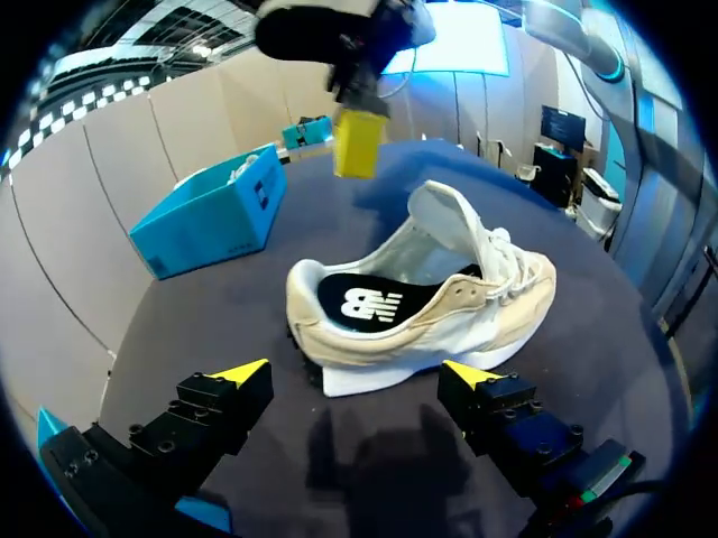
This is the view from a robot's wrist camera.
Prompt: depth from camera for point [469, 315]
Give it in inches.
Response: Close to 6.2 inches.

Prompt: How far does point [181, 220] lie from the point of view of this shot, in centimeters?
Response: Around 33.6 centimeters.

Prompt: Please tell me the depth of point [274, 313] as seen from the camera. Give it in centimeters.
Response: 29.5 centimeters.

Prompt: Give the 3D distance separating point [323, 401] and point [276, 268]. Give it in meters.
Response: It comes to 0.231 meters.

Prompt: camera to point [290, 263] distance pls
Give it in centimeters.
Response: It's about 36.9 centimeters away.

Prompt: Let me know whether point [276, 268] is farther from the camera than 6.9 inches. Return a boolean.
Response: true

